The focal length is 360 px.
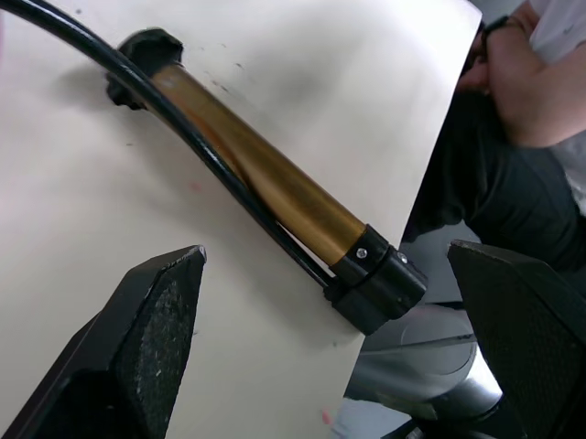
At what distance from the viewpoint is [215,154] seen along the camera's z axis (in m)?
0.164

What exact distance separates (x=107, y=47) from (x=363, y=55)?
237 mm

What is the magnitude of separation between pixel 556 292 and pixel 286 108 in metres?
0.194

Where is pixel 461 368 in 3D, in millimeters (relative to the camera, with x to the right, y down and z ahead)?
(124, 108, 264)

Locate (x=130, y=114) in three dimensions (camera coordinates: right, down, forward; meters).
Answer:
(-0.084, -0.055, 0.184)

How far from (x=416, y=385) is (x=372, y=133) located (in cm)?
20.0

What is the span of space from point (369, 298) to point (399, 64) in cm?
26.3

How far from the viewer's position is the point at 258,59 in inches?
9.74

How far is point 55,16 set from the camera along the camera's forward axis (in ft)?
0.422

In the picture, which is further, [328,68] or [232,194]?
[328,68]

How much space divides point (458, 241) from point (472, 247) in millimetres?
10

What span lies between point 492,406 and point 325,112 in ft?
0.805

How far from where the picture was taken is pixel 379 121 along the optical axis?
0.276m

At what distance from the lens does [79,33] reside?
0.134 m

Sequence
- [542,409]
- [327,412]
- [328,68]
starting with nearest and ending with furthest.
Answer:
1. [542,409]
2. [327,412]
3. [328,68]

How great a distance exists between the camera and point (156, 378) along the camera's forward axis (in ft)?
0.219

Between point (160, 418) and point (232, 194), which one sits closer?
point (160, 418)

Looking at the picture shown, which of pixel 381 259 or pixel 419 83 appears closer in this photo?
pixel 381 259

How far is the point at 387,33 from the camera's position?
0.365 m

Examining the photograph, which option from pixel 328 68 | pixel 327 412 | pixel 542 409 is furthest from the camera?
pixel 328 68

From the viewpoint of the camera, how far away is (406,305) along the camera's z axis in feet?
0.561

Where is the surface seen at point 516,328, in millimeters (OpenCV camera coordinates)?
(45, 21, 71)

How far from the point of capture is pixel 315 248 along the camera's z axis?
0.568 ft
